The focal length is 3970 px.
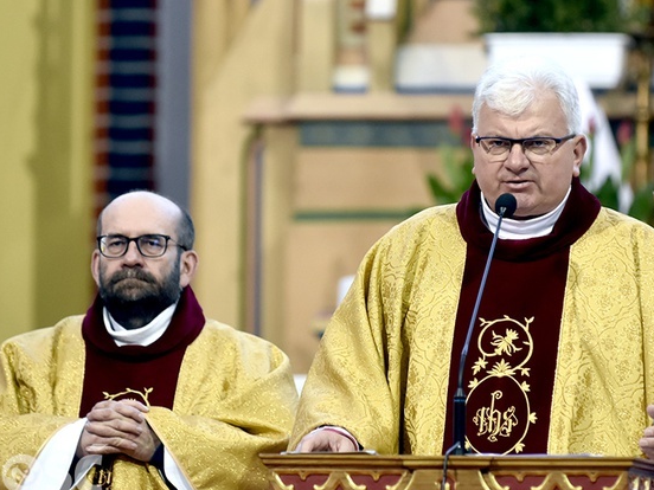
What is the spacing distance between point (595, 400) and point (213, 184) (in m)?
9.71

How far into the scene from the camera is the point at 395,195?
18.7 meters

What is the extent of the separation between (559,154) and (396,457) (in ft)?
6.24

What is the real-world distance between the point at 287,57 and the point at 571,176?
9.44 metres

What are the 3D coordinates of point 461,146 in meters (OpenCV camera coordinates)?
(0.62, -0.46, 18.40)

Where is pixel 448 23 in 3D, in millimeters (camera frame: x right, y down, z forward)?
(585, -1071, 19138)

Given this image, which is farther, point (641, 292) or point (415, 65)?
point (415, 65)

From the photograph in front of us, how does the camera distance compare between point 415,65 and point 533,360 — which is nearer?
point 533,360

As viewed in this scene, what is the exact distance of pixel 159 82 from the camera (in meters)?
20.5

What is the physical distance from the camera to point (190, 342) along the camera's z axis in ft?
37.2

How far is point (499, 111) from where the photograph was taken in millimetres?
9747

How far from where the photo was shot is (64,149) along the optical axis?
20.3m

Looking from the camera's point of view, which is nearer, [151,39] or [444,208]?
[444,208]

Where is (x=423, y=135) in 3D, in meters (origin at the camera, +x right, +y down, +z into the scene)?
(0.45, -0.52, 18.69)

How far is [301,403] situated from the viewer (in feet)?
31.8

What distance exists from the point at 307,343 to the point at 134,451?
7945 mm

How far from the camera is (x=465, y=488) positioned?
8.04m

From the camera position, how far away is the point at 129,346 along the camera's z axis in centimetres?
1134

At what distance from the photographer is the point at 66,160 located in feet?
66.7

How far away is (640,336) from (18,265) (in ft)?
34.3

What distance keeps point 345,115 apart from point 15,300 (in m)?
2.22
